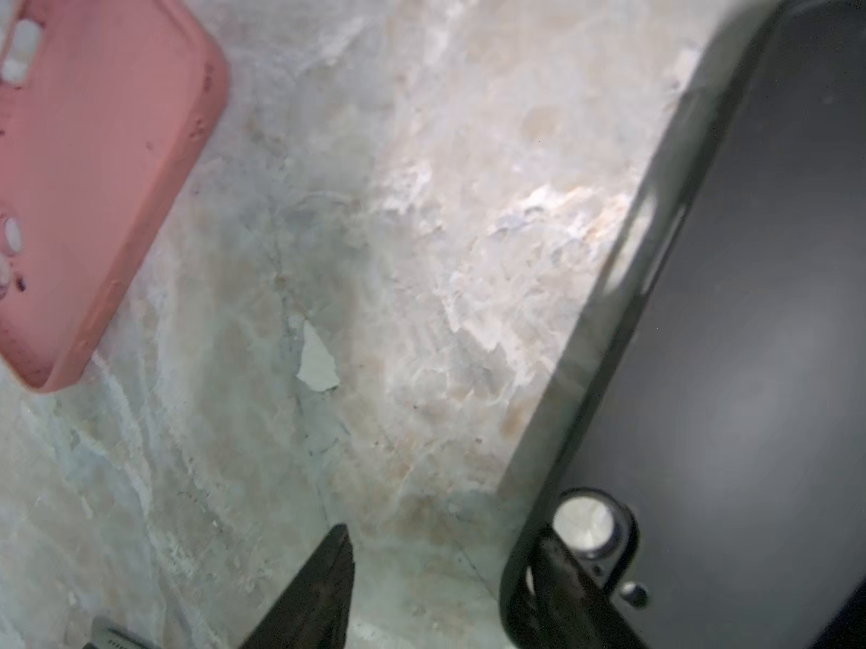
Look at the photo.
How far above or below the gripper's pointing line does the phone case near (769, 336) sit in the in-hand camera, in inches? Roughly 2 in up.
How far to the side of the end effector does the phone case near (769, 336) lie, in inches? 3 in right, roughly.
